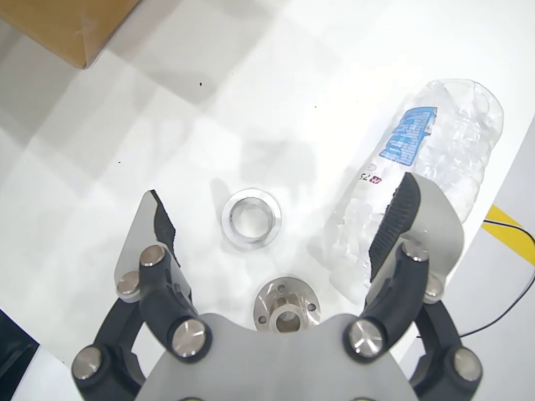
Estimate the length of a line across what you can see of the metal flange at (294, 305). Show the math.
Real span ≈ 5.2 cm
Opposite edges: (254, 305), (319, 305)
Apparent span = 319 − 254 = 65 px
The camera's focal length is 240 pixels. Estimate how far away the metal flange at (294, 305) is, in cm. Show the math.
Distance from the camera = focal length × real span ÷ apparent span = 240 × 5.2 ÷ 65 = 19.2 cm
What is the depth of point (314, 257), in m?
0.203
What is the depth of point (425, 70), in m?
0.223
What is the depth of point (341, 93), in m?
0.218
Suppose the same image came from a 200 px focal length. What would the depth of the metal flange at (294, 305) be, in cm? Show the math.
Distance from the camera = focal length × real span ÷ apparent span = 200 × 5.2 ÷ 65 = 16.0 cm
